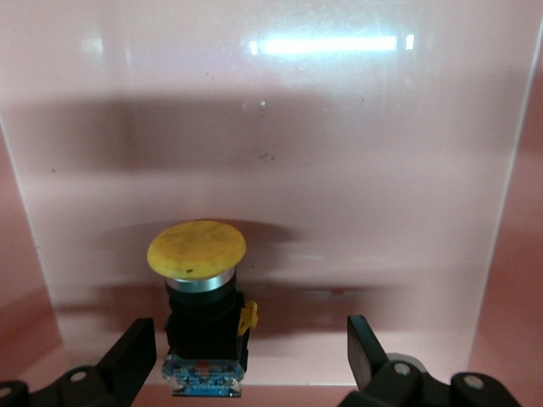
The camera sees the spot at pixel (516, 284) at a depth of 13.4 cm.
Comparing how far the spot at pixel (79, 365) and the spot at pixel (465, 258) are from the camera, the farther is the spot at pixel (79, 365).
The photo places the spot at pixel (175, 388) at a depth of 14.3 cm.
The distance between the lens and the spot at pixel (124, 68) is 12.7 cm.
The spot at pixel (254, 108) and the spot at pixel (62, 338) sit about 15.8 cm from each other.
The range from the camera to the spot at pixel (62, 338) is 17.3 cm.
